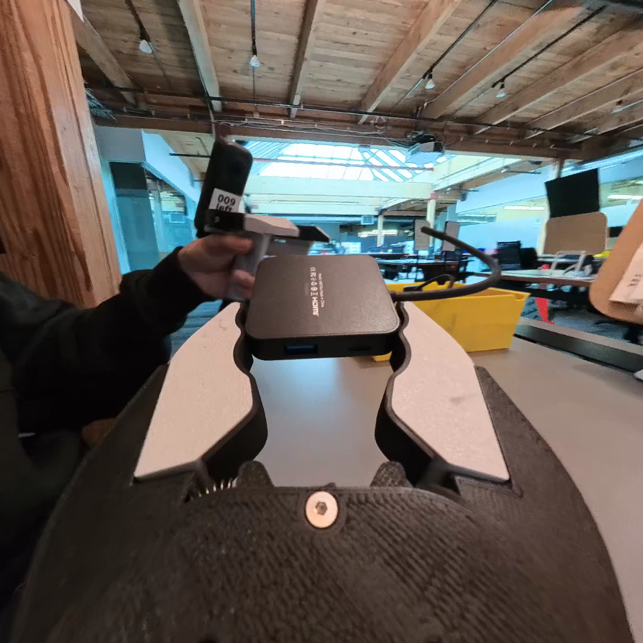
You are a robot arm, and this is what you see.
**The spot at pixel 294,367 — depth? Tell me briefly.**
I'd estimate 42.6 cm.

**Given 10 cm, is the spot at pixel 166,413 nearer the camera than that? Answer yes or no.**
yes

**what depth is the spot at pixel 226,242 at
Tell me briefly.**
27.9 cm or so.

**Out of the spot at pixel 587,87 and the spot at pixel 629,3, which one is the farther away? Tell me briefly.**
The spot at pixel 587,87 lies farther out.

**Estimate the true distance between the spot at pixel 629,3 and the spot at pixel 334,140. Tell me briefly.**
Best guess: 358.6 cm.

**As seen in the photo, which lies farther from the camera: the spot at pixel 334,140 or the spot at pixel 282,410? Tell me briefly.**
I think the spot at pixel 334,140.

